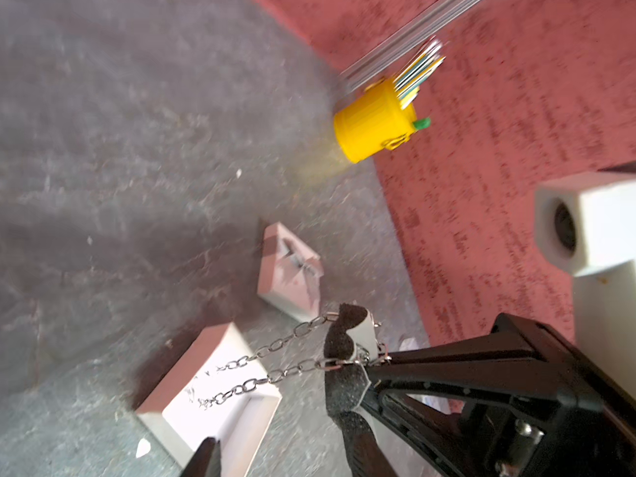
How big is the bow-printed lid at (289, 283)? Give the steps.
Real size ≈ 7.9 cm
Endpoints: (287, 314), (294, 234)
Size in the image = √((294 − 287)² + (314 − 234)²) = 80 px
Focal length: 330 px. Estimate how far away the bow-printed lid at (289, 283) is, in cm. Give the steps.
Distance from the camera = focal length × real size ÷ size in the image = 330 × 7.9 ÷ 80 = 32.6 cm
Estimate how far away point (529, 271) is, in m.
0.602
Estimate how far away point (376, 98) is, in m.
0.541
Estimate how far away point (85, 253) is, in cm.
20.1
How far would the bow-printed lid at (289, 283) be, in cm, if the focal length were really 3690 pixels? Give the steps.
Distance from the camera = focal length × real size ÷ size in the image = 3690 × 7.9 ÷ 80 = 364.4 cm
